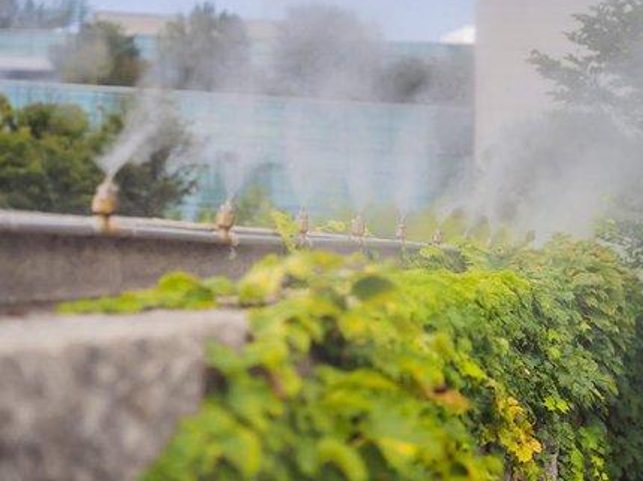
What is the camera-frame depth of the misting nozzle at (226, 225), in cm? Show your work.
Edge pixels: (226, 200), (228, 242)
Actual size across the line of sight ≈ 16.0 cm
Apparent size = sqrt((228 - 226)^2 + (242 - 200)^2) = 42 px
Focal length ≈ 1090 px
Depth = focal length * actual size / apparent size = 1090 * 16.0 / 42 = 415.2 cm
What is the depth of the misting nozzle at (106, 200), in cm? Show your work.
Edge pixels: (112, 177), (99, 230)
Actual size across the line of sight ≈ 16.3 cm
Apparent size = sqrt((112 - 99)^2 + (230 - 177)^2) = 55 px
Depth = focal length * actual size / apparent size = 1090 * 16.3 / 55 = 323.0 cm
